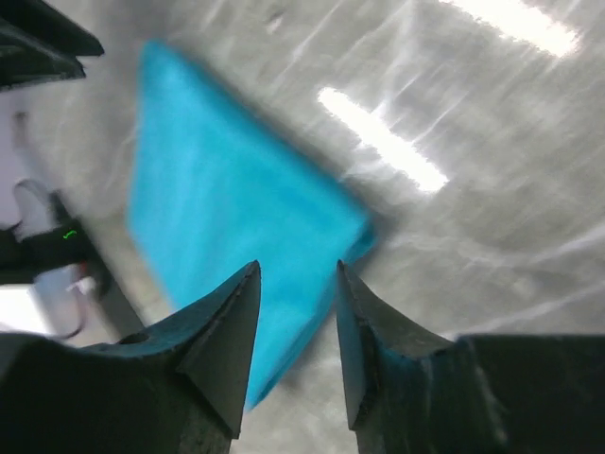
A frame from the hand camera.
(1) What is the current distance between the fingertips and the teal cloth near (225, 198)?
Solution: 13.2 centimeters, roughly.
